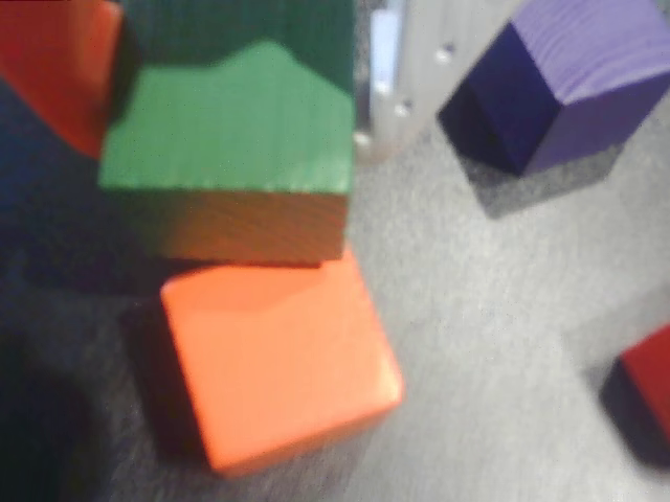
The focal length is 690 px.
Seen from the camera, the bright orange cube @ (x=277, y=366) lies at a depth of 6.9 centimeters.
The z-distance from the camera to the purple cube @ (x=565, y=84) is 8.5 centimeters.
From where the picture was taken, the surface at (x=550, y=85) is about 8.5 centimeters away.
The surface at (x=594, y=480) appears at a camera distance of 9.1 centimeters.
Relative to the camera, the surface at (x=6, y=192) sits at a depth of 9.6 centimeters.
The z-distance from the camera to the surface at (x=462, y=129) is 10.6 centimeters.
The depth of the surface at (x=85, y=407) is 8.7 centimeters.
